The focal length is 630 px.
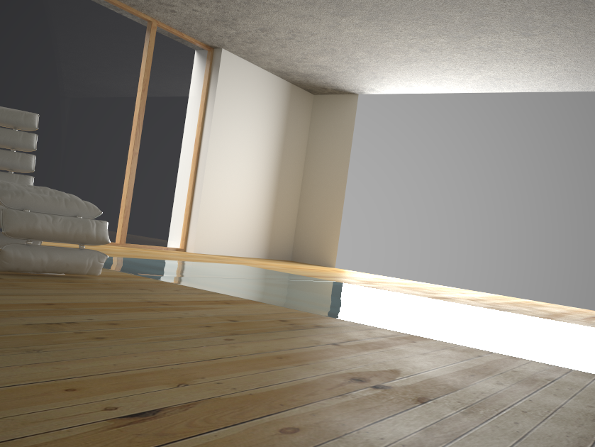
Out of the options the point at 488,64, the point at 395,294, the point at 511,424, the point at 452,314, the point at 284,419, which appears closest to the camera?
the point at 284,419

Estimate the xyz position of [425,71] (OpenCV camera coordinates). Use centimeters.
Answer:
(147, -176, 726)

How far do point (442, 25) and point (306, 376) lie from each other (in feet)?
15.9

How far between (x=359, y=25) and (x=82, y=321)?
481cm

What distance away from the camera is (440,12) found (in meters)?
5.44

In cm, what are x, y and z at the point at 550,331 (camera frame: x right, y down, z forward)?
(152, 65, 379)

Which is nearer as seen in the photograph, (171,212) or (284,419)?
(284,419)

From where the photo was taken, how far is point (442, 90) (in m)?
7.98

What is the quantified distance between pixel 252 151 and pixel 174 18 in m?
2.11

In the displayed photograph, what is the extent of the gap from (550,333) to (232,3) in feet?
13.4

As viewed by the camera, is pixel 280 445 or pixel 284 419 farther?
pixel 284 419

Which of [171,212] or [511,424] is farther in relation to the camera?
[171,212]

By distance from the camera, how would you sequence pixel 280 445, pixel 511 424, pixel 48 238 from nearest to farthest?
1. pixel 280 445
2. pixel 511 424
3. pixel 48 238

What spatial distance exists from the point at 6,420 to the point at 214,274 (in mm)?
3553

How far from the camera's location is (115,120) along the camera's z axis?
253 inches

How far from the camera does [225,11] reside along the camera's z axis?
6147mm

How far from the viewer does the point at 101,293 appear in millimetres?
2696

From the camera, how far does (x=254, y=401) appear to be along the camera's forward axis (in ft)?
4.36

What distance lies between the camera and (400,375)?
182 centimetres

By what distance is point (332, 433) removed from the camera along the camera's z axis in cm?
118

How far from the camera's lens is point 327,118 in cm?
903

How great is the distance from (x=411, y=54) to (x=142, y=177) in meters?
3.18

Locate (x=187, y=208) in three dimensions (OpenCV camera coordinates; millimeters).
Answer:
(-1303, -181, 7432)
